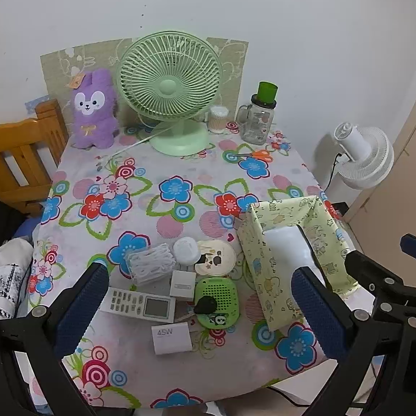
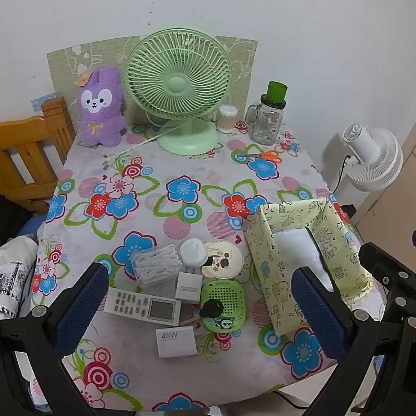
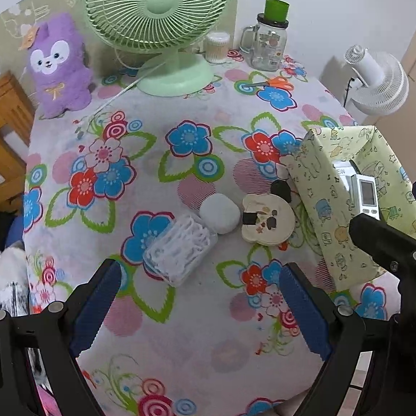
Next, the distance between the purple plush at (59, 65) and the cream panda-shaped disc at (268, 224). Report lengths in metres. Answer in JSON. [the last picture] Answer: {"result_m": 0.466}
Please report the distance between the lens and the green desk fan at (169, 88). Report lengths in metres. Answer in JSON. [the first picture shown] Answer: {"result_m": 0.386}
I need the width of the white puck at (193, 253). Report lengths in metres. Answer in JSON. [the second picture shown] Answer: {"result_m": 0.044}
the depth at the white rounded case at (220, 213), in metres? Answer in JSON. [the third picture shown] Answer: {"result_m": 0.284}
